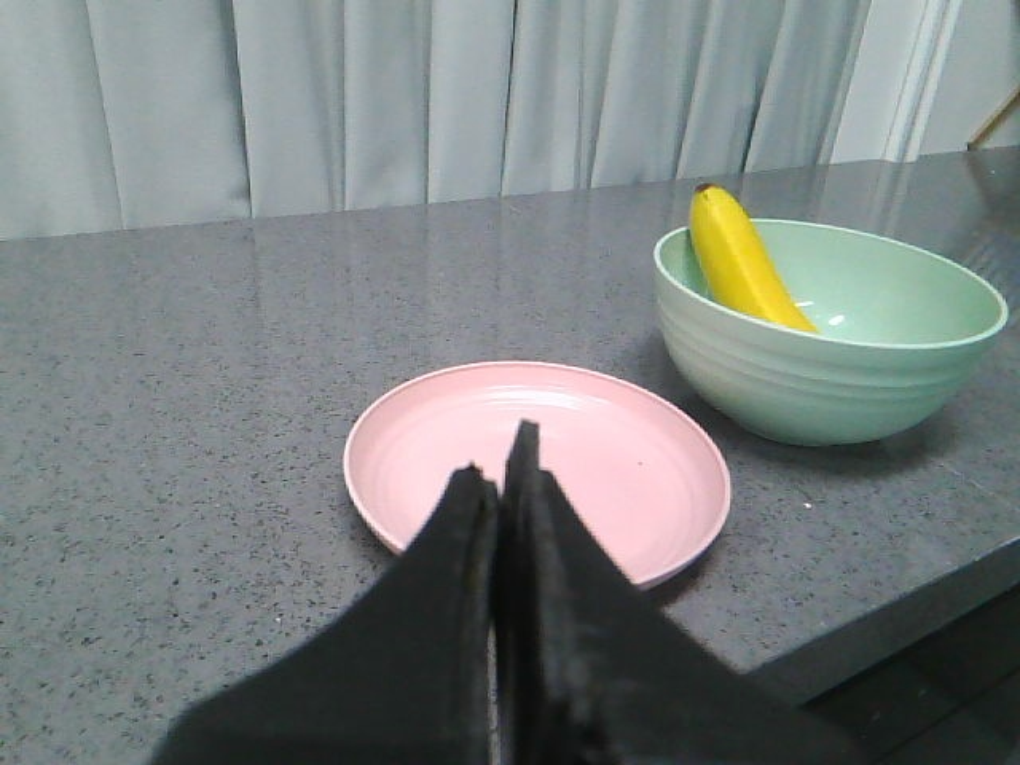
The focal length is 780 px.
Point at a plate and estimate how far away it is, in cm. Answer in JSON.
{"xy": [635, 466], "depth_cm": 43.3}
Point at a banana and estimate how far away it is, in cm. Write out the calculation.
Position in the image: (745, 282)
Edges: (709, 287), (767, 252)
Apparent size = √((767 − 709)² + (287 − 252)²) = 68 px
Real size ≈ 4.2 cm
Depth = focal length × real size ÷ apparent size = 780 × 4.2 ÷ 68 = 48.2 cm
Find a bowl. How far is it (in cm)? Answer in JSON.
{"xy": [904, 319], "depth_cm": 51.9}
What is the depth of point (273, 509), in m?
0.389
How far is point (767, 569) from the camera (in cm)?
37.2
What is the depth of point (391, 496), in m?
0.387
